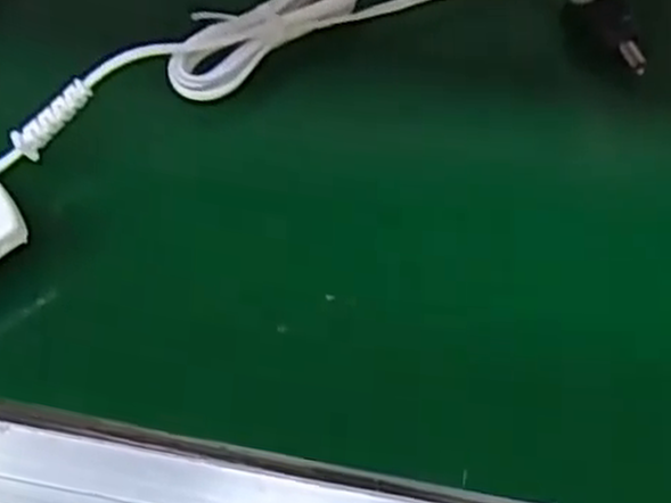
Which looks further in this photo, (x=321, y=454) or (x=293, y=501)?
(x=321, y=454)

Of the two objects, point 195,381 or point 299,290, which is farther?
point 299,290

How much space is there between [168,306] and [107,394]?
41 millimetres

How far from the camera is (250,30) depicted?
1.049 ft

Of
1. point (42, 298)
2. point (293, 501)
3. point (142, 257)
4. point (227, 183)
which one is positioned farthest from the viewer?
point (227, 183)

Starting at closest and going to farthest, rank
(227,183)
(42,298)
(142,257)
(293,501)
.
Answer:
(293,501) → (42,298) → (142,257) → (227,183)

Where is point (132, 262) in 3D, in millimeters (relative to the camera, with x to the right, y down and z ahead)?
(-75, 4, 334)

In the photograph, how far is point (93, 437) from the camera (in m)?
0.261

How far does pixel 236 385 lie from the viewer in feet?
1.186

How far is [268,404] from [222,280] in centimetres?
5.4

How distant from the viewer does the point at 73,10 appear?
16.40 inches

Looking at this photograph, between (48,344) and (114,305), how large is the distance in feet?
0.091

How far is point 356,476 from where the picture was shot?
10.52 inches

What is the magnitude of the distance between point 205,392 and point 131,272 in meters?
0.056

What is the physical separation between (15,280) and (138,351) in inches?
2.17

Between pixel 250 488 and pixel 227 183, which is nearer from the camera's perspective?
pixel 250 488

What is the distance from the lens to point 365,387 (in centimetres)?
39.6

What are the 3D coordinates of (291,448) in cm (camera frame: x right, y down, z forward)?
(-1.8, 8.2, 37.1)

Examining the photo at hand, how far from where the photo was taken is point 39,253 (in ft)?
0.997

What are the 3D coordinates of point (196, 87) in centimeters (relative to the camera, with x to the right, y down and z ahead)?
(-4.8, -5.6, 31.5)

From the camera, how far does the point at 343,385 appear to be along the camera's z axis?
1.282ft

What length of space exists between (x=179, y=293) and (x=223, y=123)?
7.4 centimetres

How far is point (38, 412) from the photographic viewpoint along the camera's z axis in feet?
0.881
